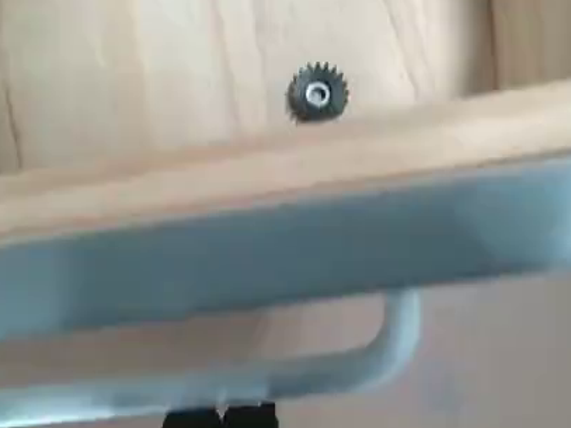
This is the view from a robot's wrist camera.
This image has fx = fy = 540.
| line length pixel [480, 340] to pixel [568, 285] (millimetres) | 69 |
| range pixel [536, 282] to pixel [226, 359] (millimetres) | 225 |
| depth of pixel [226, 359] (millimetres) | 395 |
